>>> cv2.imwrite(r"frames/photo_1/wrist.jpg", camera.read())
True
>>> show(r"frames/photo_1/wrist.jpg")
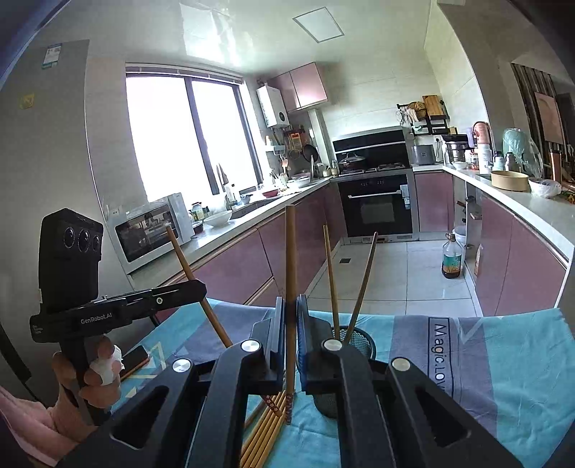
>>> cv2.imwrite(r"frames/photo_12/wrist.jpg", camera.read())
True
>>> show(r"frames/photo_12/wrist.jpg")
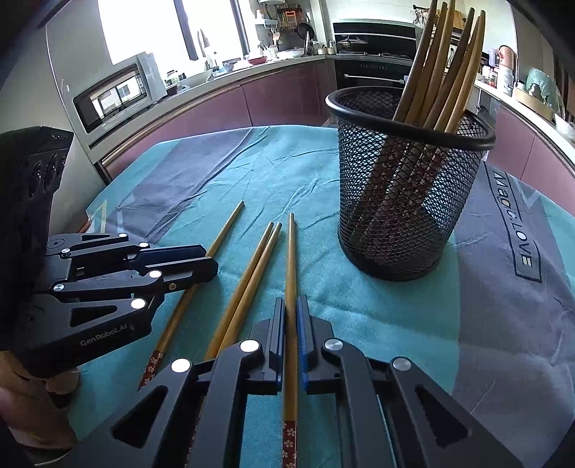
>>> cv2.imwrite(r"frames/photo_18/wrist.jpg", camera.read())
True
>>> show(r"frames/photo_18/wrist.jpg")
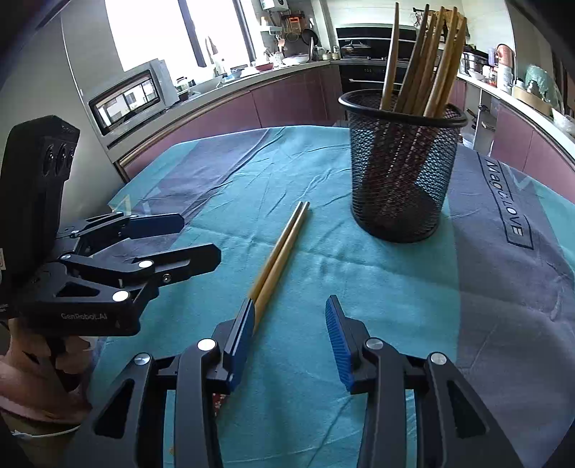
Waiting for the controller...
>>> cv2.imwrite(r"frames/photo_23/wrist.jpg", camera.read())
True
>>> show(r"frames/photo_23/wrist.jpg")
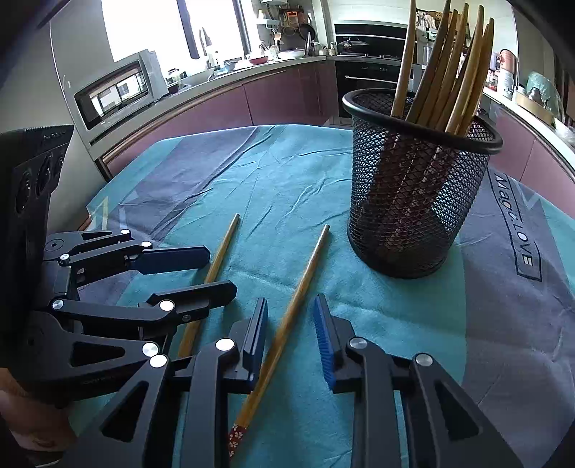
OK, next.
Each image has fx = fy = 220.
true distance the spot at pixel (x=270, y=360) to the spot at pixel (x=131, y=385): 0.08 meters
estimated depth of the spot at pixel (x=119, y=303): 0.15 meters
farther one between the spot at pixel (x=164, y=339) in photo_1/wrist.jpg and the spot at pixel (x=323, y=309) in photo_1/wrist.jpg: the spot at pixel (x=323, y=309) in photo_1/wrist.jpg
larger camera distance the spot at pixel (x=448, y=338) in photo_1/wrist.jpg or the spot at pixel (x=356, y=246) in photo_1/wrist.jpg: the spot at pixel (x=356, y=246) in photo_1/wrist.jpg
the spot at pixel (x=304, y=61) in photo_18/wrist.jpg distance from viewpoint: 1.35 meters
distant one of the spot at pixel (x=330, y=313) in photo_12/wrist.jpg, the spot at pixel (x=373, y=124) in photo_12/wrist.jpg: the spot at pixel (x=330, y=313) in photo_12/wrist.jpg
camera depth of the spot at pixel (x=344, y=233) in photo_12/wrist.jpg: 0.14 meters
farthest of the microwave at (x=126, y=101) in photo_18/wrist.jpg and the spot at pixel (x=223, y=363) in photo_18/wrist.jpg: the microwave at (x=126, y=101) in photo_18/wrist.jpg
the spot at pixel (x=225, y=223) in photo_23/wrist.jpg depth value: 0.19 meters
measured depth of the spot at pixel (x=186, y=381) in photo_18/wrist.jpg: 0.06 meters
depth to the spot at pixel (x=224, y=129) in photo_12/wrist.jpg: 0.82 meters
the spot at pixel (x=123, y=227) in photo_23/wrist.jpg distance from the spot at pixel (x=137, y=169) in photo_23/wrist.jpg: 0.19 meters
